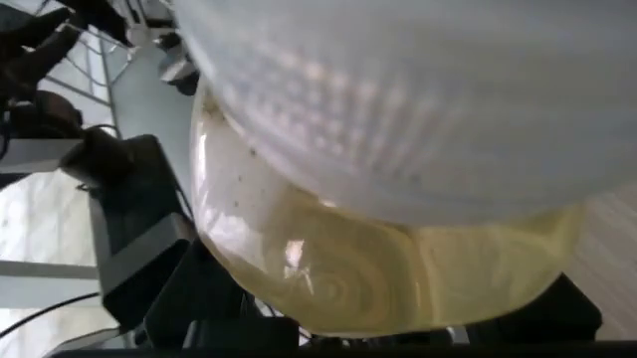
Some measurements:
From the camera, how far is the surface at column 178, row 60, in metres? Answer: 1.869 m
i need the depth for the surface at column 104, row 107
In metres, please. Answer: 2.481 m
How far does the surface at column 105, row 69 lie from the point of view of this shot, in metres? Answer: 2.696 m
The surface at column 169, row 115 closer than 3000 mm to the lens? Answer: yes
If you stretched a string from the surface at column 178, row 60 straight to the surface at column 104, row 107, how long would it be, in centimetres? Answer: 104.5 cm
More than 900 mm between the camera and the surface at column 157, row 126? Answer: yes
